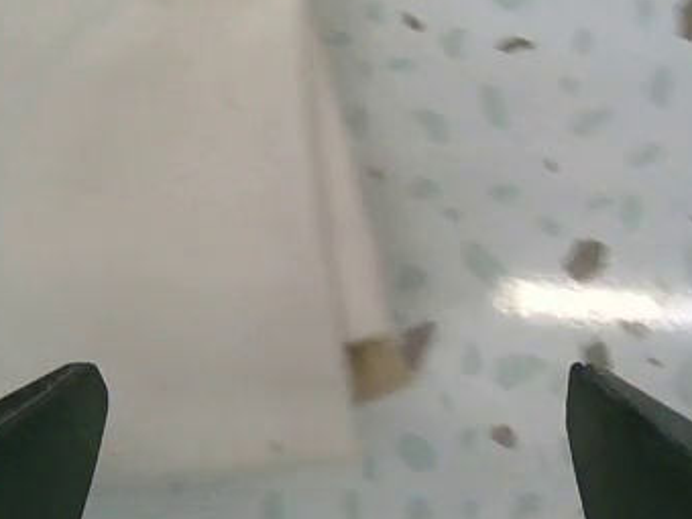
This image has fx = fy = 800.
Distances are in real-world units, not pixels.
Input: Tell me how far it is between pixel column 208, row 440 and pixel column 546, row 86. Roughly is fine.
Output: Looks like 20 cm.
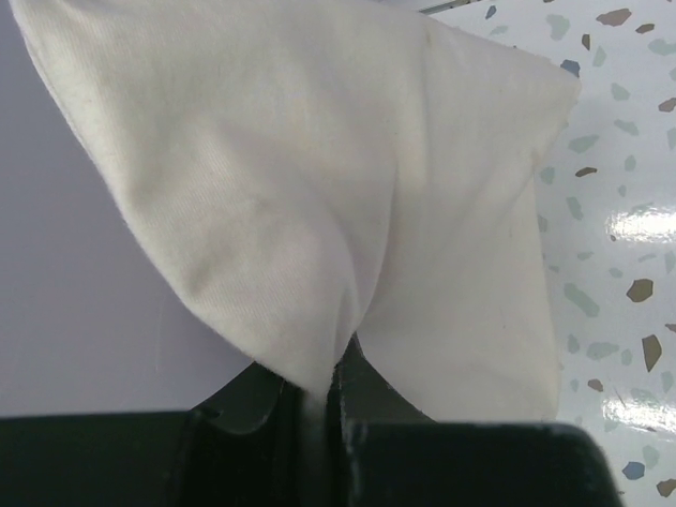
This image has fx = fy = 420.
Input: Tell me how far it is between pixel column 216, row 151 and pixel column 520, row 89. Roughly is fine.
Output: Looks like 16 cm.
